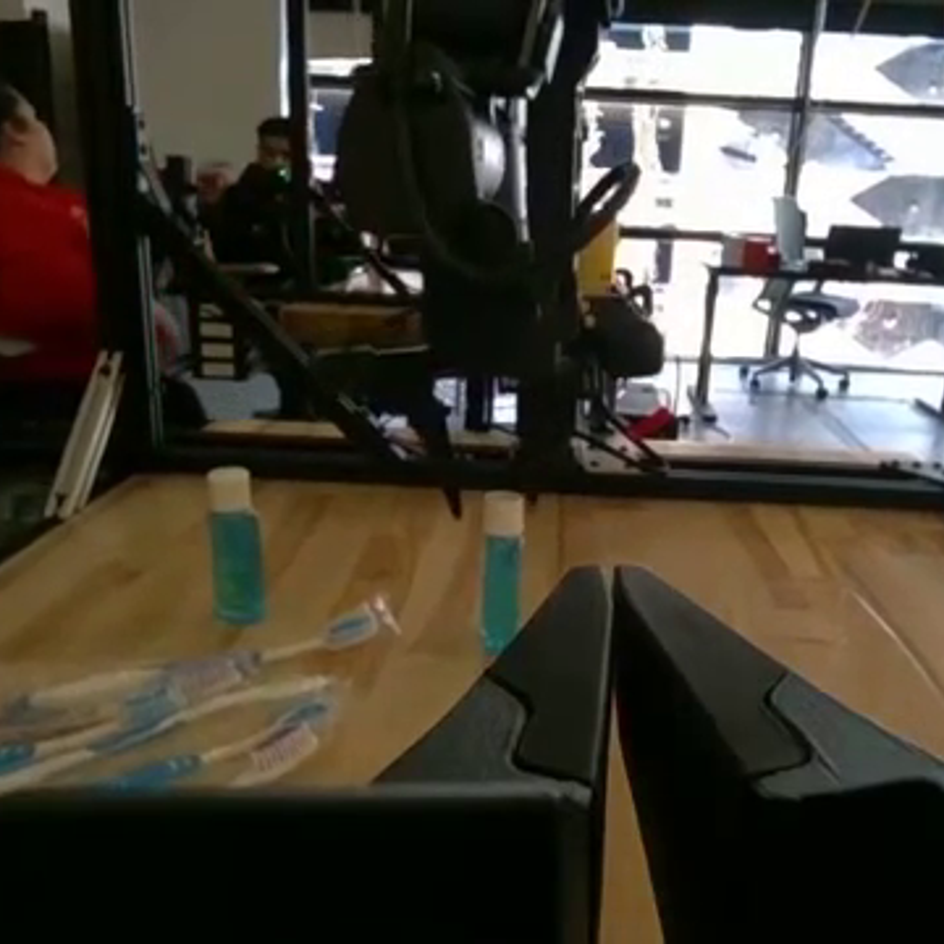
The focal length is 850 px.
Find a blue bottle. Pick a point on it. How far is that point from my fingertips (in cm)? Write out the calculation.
Where the fingertips would meet: pixel (626, 608), depth ≈ 10.9 cm
Blue bottle: pixel (237, 528), depth ≈ 48.9 cm
Forward = object depth − fingertip depth = 48.9 − 10.9 = 38.0 cm
Right of the fingertips ≈ -18.7 cm
Down from the fingertips ≈ 1.9 cm
Distance = √(forward² + right² + down²) = √(38.0² + (-18.7)² + 1.9²) = 42.4 cm
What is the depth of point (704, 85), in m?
4.22
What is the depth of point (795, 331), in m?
4.22
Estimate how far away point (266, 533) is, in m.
0.63
